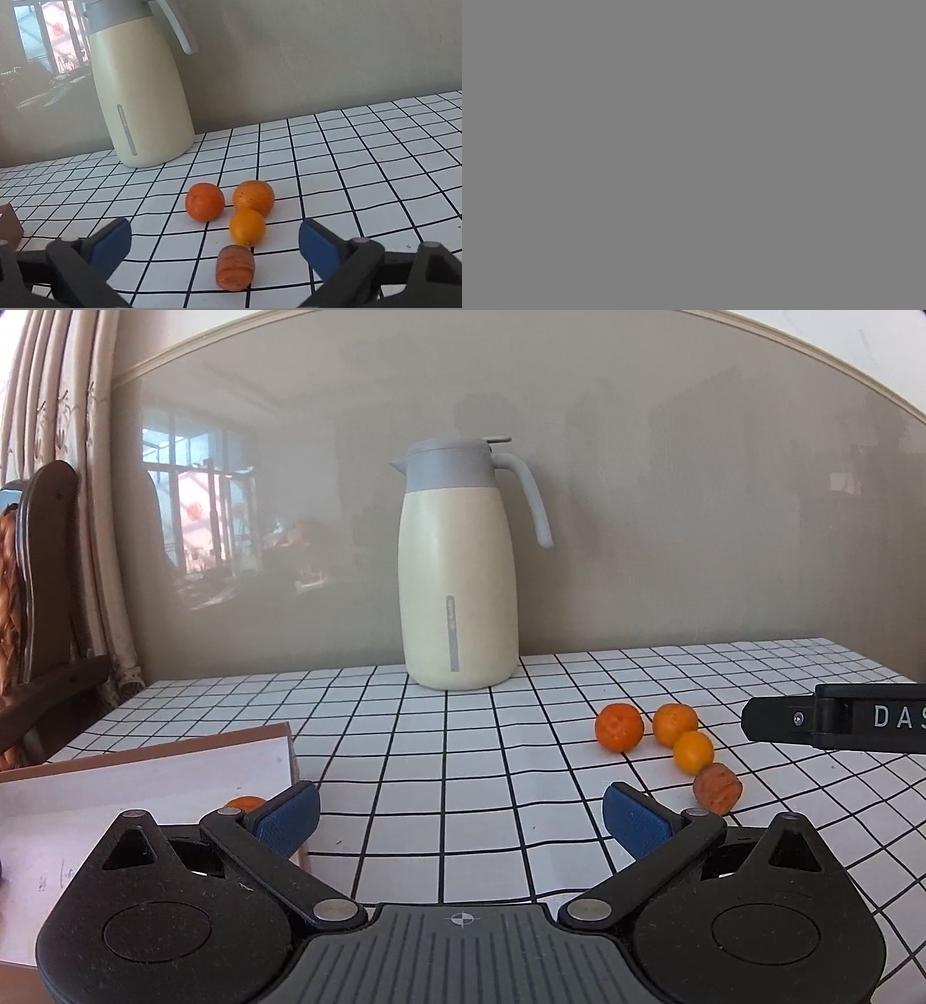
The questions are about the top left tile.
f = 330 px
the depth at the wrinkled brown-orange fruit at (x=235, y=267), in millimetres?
213 mm

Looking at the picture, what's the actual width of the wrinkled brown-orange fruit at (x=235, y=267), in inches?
1.1 in

